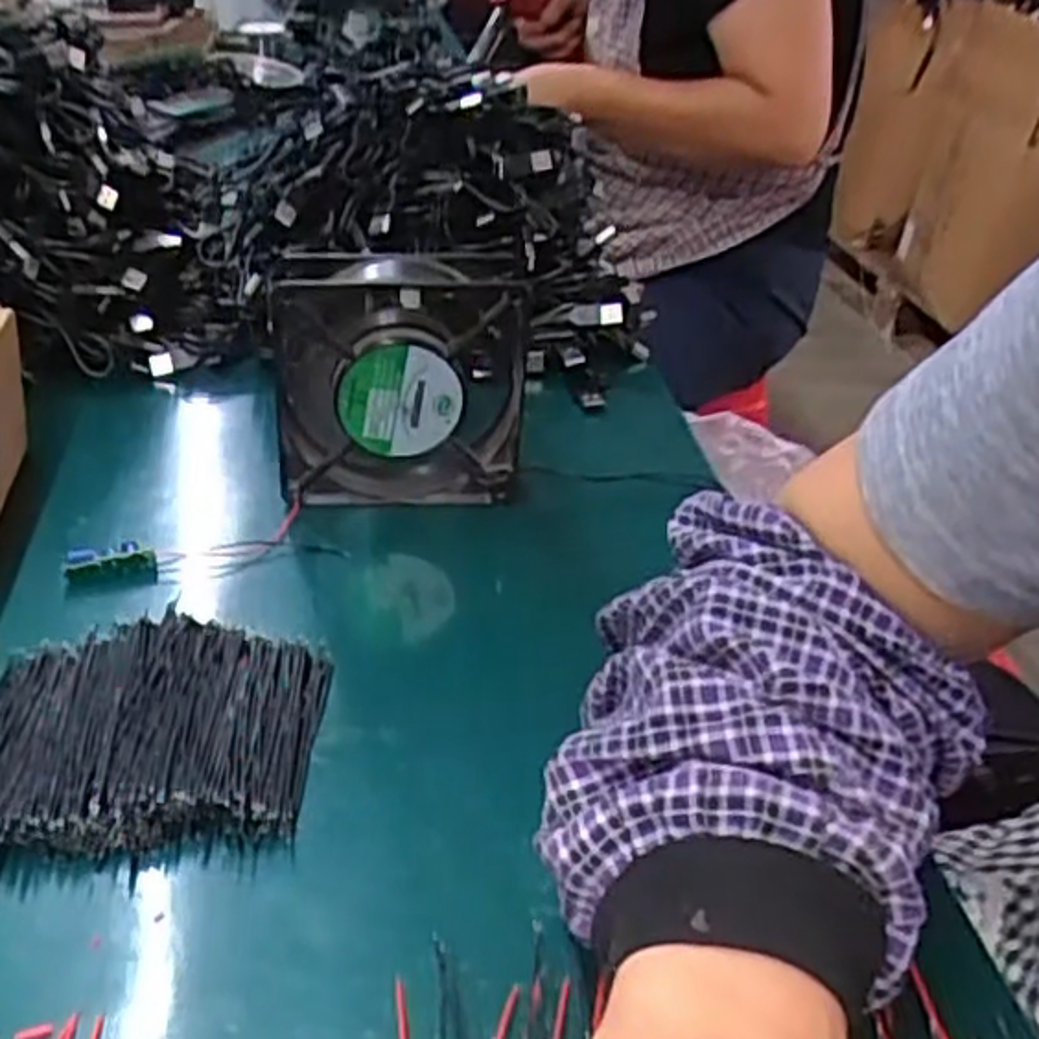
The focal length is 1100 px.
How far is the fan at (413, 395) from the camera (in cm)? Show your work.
Opposite edges: (273, 375), (525, 375)
Real size ≈ 12.6 cm
Size in pixels = 525 - 273 = 252 px
Depth = focal length × real size / size in pixels = 1100 × 12.6 / 252 = 55.0 cm
